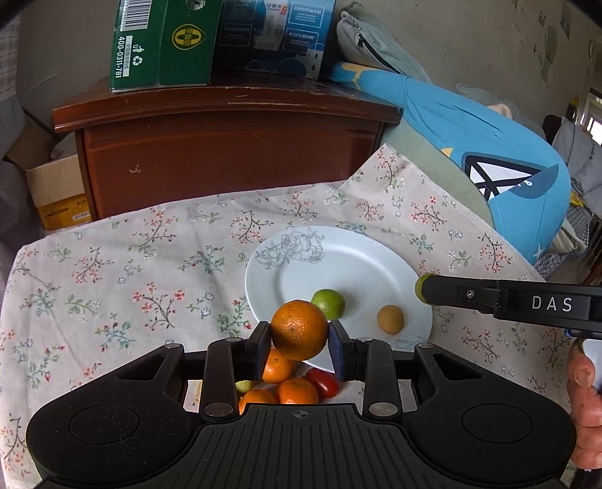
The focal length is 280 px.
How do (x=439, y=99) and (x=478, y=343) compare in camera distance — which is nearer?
(x=478, y=343)

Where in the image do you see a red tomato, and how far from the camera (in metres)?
[323, 379], 0.203 metres

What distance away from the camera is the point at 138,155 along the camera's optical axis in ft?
0.890

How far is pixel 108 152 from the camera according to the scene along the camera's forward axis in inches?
9.76

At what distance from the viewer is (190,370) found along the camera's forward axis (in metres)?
0.089

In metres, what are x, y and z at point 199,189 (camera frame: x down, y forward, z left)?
(-0.094, 0.347, 0.135)

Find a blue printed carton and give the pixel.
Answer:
(274,33)

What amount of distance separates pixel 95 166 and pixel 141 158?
59mm

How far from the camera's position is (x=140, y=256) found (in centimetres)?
27.3

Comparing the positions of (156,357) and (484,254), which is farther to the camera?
(484,254)

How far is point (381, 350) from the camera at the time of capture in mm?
97

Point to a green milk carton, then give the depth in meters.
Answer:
(161, 41), 0.191 meters

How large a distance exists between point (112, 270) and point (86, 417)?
0.260m

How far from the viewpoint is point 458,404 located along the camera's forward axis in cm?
5.4

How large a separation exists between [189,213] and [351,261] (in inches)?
8.24

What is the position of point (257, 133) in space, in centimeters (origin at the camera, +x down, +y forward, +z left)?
(-16.1, 33.0, 5.6)

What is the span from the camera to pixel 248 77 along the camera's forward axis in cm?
35.7

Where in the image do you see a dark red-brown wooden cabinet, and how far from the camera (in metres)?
[225,150], 0.327 metres

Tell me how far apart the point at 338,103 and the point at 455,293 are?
299mm

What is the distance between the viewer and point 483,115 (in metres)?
0.276

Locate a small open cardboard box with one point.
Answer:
(57, 189)

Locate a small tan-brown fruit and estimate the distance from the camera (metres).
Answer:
(391, 319), 0.249 metres

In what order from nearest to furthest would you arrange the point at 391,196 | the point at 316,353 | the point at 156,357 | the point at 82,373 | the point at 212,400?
the point at 212,400 → the point at 156,357 → the point at 316,353 → the point at 82,373 → the point at 391,196
